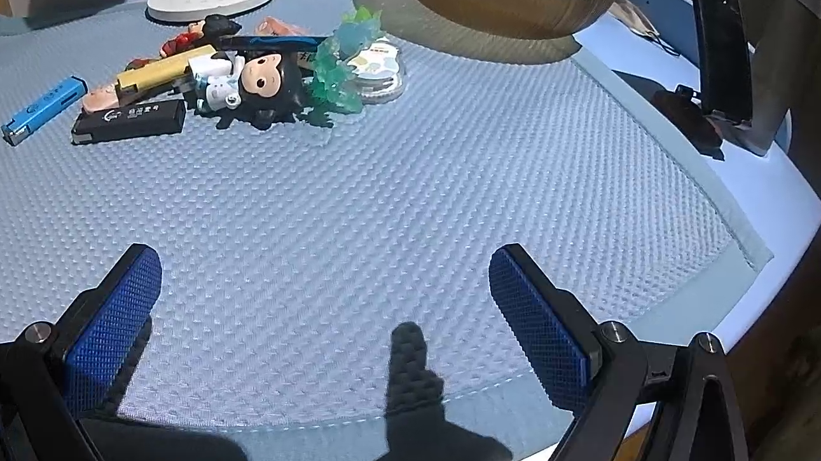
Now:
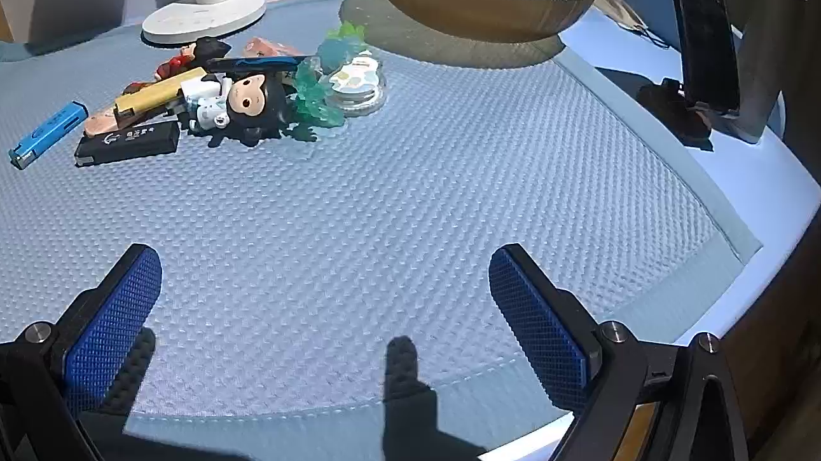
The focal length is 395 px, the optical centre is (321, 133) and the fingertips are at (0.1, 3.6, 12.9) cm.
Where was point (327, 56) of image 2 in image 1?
[344, 40]
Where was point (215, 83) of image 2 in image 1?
[226, 61]
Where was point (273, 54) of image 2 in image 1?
[288, 34]
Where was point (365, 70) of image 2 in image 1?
[385, 56]
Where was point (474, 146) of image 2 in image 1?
[497, 141]
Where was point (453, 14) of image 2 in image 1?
[473, 5]
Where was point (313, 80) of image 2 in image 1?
[332, 62]
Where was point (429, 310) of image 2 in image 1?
[458, 312]
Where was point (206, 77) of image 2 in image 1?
[216, 55]
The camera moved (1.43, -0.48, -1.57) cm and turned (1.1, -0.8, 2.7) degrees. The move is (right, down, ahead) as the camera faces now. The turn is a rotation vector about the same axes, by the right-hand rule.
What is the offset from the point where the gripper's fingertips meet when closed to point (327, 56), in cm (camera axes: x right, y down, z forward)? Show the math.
Match in image 1: (344, 40)
Lens distortion: small
With the camera's turn undone = (344, 40) rotated by (-1.1, 0.8, -2.7) degrees = (345, 47)
Parallax in x = 345 - 327 = 18 px
Pixels from centre = 345 - 321 = 24 px
Depth = (focal length × move right - pixels from centre × move ahead) / parallax = (395 × 1.43 - 24 × (-1.57)) / 18 = (564.85 - (-37.68)) / 18 = 602.53 / 18 = 33.5 cm
Right of the camera = (x - centre x) × depth / focal length = (327 - 321) × 33.5 / 395 = 0.5 cm
Down from the camera = (y - centre y) × depth / focal length = (56 - 133) × 33.5 / 395 = -6.5 cm
Offset = (right, down, depth) - fingertips = (0.5, -6.5, 33.5) - (0.1, 3.6, 12.9) = (0.4, -10.1, 20.6) cm
Is that point where the fingertips would close? no
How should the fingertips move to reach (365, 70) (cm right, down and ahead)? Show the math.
Match in image 1: (385, 56)
Lens distortion: small
With the camera's turn undone = (385, 56) rotated by (-1.1, 0.8, -2.7) degrees = (387, 61)
Parallax in x = 387 - 365 = 22 px
Pixels from centre = 387 - 321 = 66 px
Depth = (focal length × move right - pixels from centre × move ahead) / parallax = (395 × 1.43 - 66 × (-1.57)) / 22 = (564.85 - (-103.62)) / 22 = 668.47 / 22 = 30.4 cm
Right of the camera = (x - centre x) × depth / focal length = (365 - 321) × 30.4 / 395 = 3.4 cm
Down from the camera = (y - centre y) × depth / focal length = (70 - 133) × 30.4 / 395 = -4.8 cm
Offset = (right, down, depth) - fingertips = (3.4, -4.8, 30.4) - (0.1, 3.6, 12.9) = (3.3, -8.4, 17.5) cm
Is that point where the fingertips would close? no
